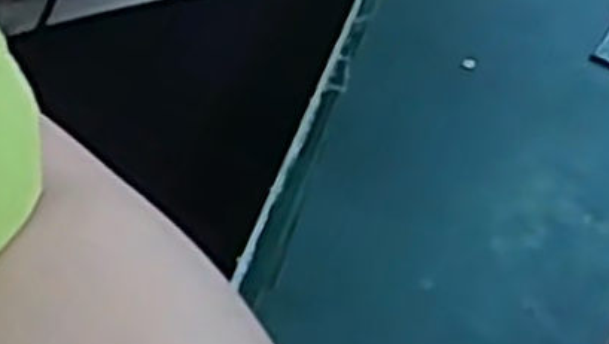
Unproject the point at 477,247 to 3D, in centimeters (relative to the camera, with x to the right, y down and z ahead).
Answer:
(5.1, 2.2, 35.1)

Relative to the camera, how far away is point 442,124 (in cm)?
39.2

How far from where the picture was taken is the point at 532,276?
0.347 m

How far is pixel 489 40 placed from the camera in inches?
16.65

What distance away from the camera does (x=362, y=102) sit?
0.397 metres

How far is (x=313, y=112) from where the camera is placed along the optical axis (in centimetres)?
39.5

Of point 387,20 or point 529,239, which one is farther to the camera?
point 387,20

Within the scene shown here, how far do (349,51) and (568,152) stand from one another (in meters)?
0.083

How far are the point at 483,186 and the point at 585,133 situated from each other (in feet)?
0.165

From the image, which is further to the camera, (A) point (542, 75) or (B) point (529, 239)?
(A) point (542, 75)

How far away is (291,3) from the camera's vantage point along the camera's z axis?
69.3 cm

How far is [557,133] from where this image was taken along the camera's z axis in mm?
396

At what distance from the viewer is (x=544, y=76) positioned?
41.8cm

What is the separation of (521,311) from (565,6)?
150 millimetres

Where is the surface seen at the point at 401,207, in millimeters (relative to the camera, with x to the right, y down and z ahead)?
(29, 11, 362)

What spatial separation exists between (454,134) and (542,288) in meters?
0.066

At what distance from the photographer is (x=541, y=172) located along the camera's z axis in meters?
0.380

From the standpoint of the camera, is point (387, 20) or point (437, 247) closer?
point (437, 247)

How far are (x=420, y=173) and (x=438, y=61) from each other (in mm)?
56

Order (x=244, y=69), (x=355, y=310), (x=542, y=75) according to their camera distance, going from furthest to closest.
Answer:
(x=244, y=69)
(x=542, y=75)
(x=355, y=310)

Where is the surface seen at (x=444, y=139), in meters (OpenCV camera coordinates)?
(0.045, -0.011, 0.386)

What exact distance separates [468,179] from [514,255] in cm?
3.2

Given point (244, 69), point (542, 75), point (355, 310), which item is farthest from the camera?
point (244, 69)
